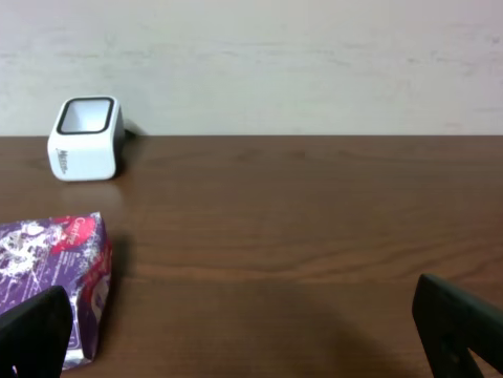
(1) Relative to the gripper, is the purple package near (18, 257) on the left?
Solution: yes
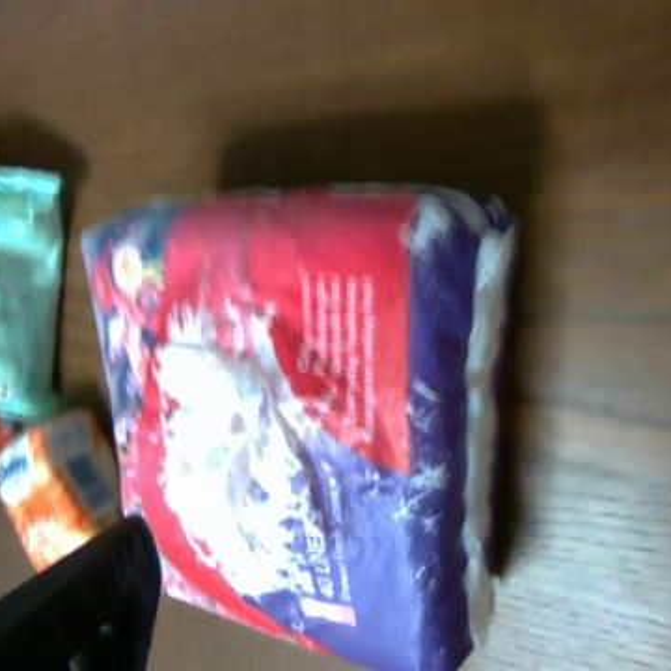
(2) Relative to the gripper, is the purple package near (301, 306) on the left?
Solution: yes
